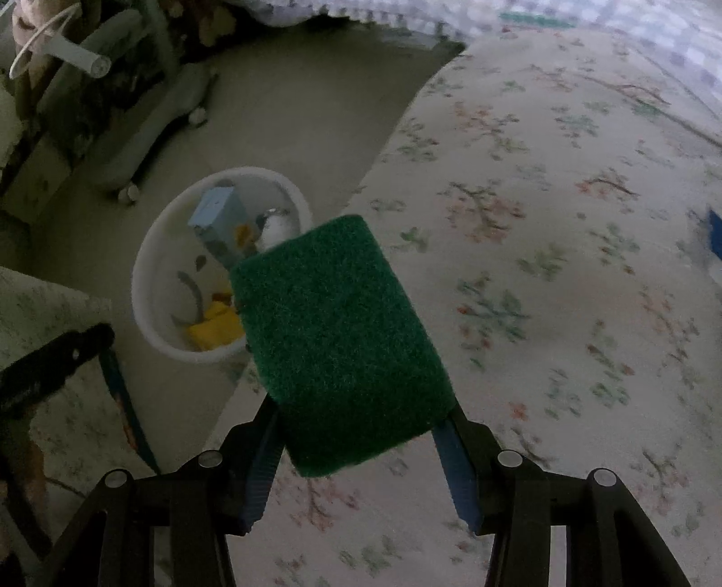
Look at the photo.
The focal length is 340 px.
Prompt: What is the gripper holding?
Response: A green scouring pad

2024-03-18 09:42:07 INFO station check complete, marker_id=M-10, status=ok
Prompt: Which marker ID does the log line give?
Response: The log line gives the marker ID as M-10.

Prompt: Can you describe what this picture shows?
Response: A black two-fingered gripper holds a green scouring pad above a flower-patterned cloth, with a white bin containing some rubbish on the floor beside it.

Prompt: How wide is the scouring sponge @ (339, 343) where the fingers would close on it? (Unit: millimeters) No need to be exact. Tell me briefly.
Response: Maybe 46 mm.

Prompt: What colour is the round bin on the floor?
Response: White

